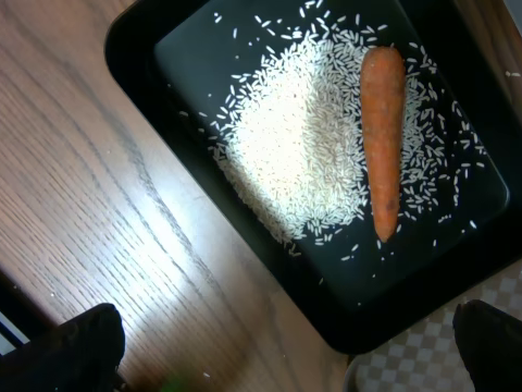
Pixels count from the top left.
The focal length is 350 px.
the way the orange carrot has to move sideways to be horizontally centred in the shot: left.
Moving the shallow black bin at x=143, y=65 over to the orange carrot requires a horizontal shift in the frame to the right.
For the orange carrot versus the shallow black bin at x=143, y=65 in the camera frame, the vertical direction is down.
